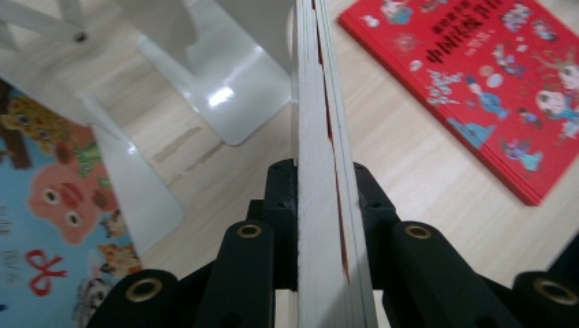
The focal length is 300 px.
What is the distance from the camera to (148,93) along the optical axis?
0.257m

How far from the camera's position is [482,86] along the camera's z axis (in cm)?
27.5

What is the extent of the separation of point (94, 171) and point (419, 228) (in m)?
0.234

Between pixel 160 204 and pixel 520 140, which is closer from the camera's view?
pixel 160 204

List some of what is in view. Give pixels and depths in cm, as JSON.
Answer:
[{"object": "rack", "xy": [226, 82], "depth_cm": 26.4}]

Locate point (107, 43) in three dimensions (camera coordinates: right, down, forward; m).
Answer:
(-0.164, -0.109, 0.264)

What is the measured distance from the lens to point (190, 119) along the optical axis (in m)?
0.255

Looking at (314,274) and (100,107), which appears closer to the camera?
(314,274)

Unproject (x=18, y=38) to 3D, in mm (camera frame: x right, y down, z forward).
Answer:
(-238, -110, 259)

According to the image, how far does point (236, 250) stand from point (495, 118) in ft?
0.955

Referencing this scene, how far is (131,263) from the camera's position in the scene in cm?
21.9

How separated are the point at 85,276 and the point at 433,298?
7.52 inches

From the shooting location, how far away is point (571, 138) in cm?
27.0

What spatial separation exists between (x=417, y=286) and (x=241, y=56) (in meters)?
0.254

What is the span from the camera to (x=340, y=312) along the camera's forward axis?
6.1cm

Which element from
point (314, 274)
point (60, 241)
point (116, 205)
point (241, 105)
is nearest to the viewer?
point (314, 274)

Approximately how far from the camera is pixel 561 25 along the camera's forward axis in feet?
0.979

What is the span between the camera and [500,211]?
260mm
